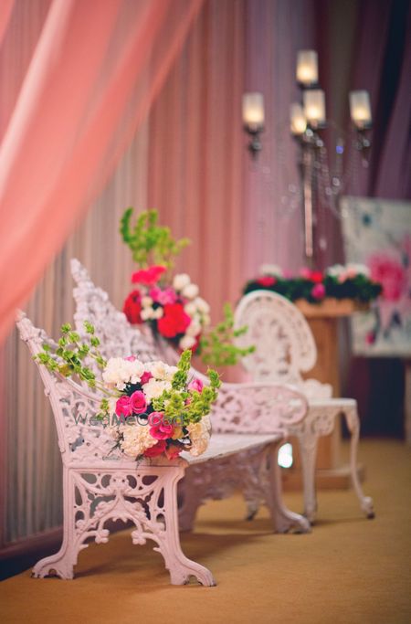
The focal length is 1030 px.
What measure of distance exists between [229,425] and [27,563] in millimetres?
1055

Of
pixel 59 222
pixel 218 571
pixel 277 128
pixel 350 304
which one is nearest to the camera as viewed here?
pixel 59 222

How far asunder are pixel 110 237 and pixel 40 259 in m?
2.15

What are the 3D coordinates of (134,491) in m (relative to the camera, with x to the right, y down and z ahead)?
(-0.23, 0.59, 3.37)

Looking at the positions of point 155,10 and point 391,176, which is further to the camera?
point 391,176

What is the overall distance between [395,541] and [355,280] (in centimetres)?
189

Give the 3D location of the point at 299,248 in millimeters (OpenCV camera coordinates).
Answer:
(718, -483, 7914)

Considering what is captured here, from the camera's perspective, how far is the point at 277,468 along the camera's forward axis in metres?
4.41

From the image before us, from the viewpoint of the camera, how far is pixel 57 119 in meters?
2.76

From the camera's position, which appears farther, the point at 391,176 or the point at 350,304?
the point at 391,176

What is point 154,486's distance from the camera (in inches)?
131

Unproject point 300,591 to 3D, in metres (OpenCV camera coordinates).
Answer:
(0.30, 0.89, 3.27)

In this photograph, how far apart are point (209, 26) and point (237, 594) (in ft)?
13.4

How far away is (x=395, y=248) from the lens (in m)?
8.66

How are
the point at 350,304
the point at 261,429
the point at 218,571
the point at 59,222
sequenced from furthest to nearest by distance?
the point at 350,304 → the point at 261,429 → the point at 218,571 → the point at 59,222

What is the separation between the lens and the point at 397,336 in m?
8.48

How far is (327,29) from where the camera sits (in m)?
8.98

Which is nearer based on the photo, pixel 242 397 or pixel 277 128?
pixel 242 397

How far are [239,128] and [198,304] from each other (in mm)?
2682

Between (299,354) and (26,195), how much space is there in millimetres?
2667

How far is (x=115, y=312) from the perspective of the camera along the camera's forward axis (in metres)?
4.12

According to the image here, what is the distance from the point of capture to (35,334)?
11.3 ft

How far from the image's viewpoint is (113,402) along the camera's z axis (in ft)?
10.8
